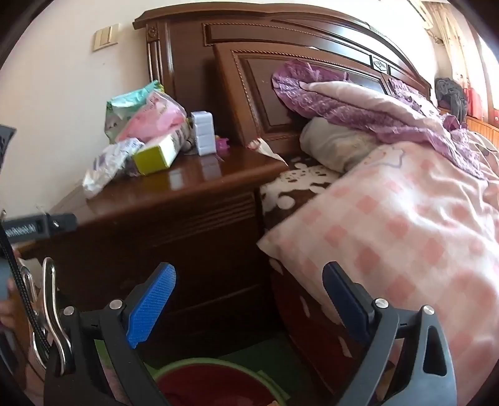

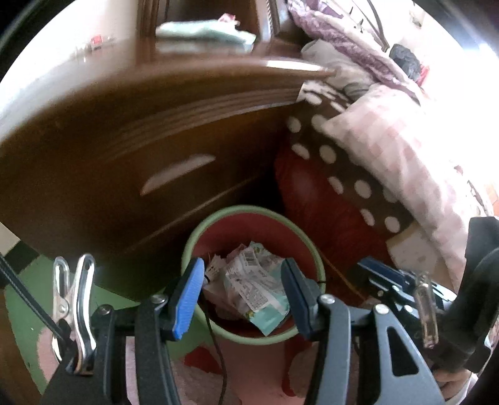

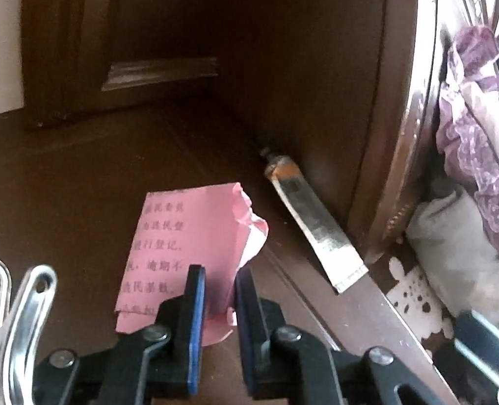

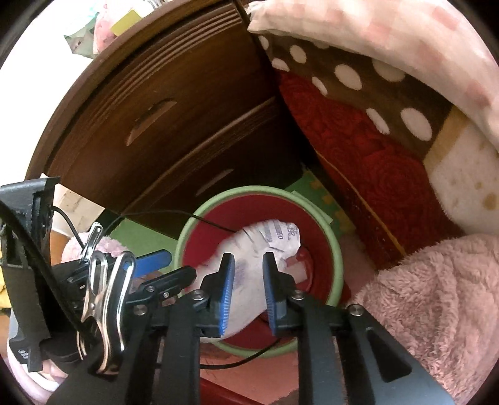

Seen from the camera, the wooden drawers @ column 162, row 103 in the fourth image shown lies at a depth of 0.22 metres.
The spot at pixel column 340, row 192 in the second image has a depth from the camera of 0.28 metres.
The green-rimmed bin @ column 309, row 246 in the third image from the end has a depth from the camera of 0.35 metres.
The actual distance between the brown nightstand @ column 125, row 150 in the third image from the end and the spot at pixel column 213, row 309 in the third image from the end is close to 0.38 metres.
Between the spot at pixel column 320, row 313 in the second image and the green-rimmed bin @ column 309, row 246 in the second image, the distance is 0.29 metres.
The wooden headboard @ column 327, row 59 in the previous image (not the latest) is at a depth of 0.18 metres.
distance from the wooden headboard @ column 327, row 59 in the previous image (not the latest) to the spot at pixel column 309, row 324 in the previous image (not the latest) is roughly 0.17 metres
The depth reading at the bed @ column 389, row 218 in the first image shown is 0.11 metres.
